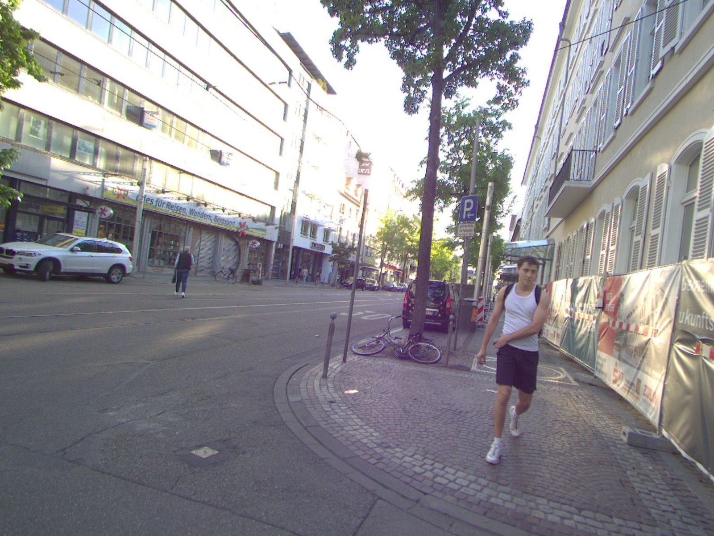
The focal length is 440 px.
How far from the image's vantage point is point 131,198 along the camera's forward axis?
84.5 ft

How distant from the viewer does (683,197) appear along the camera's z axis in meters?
6.76

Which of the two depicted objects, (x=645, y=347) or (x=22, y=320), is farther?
(x=22, y=320)

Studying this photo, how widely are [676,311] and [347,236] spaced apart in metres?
57.8

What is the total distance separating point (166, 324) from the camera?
962cm

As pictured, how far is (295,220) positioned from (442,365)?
39.3m

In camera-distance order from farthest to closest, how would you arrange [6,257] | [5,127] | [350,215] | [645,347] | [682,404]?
[350,215], [5,127], [6,257], [645,347], [682,404]

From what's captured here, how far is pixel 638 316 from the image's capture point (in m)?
5.91

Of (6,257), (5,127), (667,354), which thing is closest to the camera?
(667,354)

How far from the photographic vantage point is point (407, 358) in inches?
344

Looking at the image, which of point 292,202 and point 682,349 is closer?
point 682,349

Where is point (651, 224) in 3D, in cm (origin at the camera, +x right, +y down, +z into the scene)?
(528, -74, 763)

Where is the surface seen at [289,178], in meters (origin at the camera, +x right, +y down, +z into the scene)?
(-6.65, -8.52, 44.37)

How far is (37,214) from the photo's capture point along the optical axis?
77.0 feet

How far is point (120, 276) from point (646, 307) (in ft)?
64.2

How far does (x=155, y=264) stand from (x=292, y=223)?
1909 cm

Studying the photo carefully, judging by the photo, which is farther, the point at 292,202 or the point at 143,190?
the point at 292,202

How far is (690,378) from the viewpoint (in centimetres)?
400

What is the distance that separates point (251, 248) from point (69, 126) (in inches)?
838

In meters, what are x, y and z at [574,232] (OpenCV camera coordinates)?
(7.78, -1.23, 15.36)

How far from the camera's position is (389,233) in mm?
64914

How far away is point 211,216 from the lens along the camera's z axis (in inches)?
1285

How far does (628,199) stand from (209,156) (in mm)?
28619
